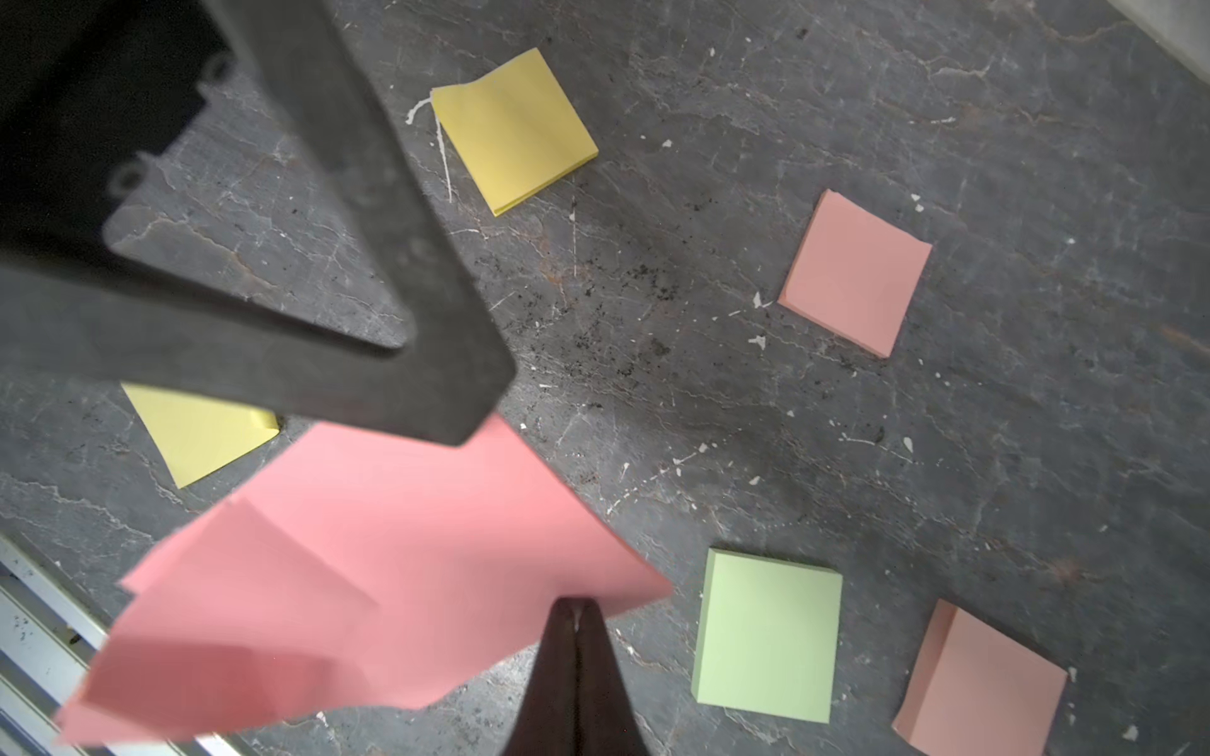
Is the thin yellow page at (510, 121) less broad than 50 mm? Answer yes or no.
No.
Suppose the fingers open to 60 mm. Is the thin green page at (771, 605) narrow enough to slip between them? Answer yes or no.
No.
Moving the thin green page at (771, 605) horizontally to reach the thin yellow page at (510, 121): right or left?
left
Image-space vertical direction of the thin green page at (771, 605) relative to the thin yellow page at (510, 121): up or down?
down
